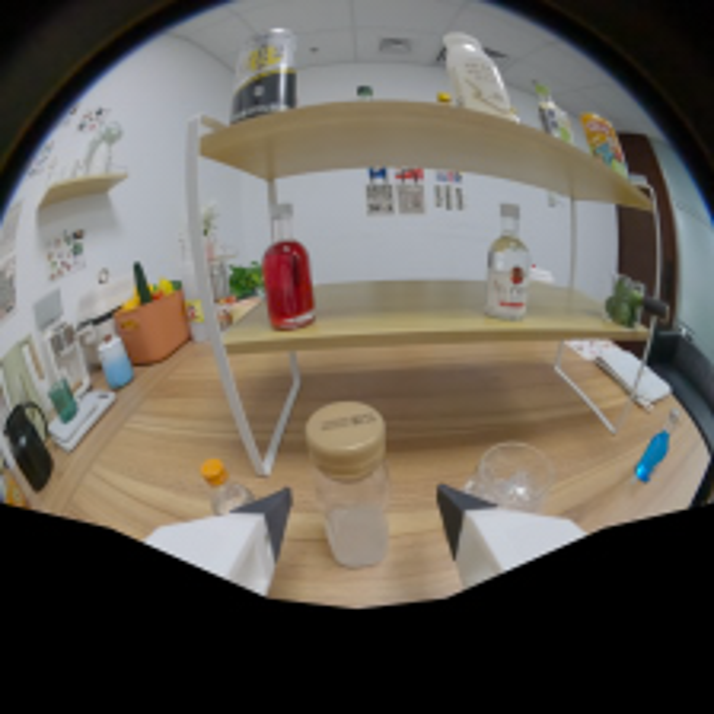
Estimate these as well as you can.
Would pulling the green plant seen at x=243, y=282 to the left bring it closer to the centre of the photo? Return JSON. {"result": "no"}
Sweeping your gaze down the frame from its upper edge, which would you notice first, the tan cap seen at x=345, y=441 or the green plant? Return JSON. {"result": "the green plant"}
